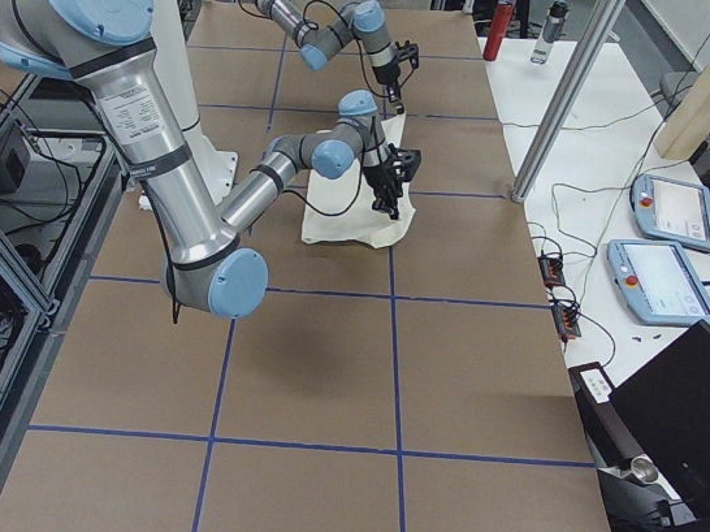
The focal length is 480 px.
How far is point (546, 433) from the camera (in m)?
1.03
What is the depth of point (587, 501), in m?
0.95
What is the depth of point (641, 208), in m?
1.52
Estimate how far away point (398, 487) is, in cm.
96.7
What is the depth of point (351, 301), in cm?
123.0
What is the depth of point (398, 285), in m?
1.26
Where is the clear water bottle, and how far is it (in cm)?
(552, 27), 197.0 cm
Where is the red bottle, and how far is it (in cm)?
(499, 24), 197.3 cm
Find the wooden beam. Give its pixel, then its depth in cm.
(696, 116), 158.2 cm
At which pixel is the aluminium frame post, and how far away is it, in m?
(566, 107), 1.164 m
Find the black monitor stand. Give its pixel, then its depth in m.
(654, 437), 0.925 m
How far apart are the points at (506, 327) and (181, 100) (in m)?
0.99
